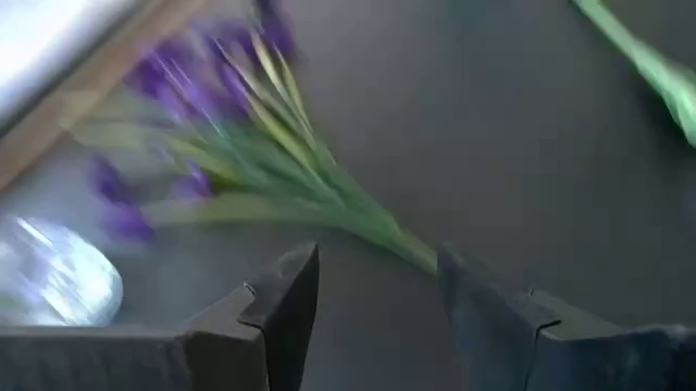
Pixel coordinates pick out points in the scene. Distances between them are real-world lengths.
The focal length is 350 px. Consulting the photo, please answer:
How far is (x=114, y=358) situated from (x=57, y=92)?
35.1cm

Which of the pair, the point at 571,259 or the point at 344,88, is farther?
the point at 344,88

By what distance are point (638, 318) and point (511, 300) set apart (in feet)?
0.606

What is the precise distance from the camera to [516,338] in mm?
66

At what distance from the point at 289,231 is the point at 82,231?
6.08 inches

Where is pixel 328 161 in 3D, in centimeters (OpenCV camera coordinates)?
(-1.5, -2.6, 24.1)

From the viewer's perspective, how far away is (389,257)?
220 millimetres

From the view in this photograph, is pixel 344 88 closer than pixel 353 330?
No

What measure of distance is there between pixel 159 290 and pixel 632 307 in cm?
28.7

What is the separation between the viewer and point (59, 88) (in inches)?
11.41

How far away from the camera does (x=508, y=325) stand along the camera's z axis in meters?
0.068

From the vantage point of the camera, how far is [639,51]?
0.228m

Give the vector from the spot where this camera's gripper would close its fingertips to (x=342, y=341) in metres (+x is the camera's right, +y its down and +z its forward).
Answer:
(-0.015, 0.066, 0.100)

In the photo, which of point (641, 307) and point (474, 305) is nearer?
point (474, 305)

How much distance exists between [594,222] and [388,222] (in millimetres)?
124

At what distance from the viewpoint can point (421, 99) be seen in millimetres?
247

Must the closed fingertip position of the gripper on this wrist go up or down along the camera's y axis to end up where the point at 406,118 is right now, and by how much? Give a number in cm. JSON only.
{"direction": "up", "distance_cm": 7.5}

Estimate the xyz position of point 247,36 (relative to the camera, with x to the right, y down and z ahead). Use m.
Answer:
(-0.082, -0.130, 0.279)

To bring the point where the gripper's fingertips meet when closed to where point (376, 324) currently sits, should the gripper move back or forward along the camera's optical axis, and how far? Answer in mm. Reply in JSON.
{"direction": "forward", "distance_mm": 101}

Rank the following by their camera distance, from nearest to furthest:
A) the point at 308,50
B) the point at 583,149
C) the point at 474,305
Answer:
the point at 474,305, the point at 583,149, the point at 308,50

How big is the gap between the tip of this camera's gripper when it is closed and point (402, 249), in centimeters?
11.4

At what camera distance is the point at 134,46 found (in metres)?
0.294

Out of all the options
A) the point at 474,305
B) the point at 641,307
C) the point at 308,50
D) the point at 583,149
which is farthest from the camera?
the point at 308,50

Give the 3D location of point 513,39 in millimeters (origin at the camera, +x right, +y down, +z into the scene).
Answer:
(118, -115, 252)

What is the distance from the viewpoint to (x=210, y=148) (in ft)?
0.822

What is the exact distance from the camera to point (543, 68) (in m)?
0.242

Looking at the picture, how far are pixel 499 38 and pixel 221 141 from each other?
0.706ft
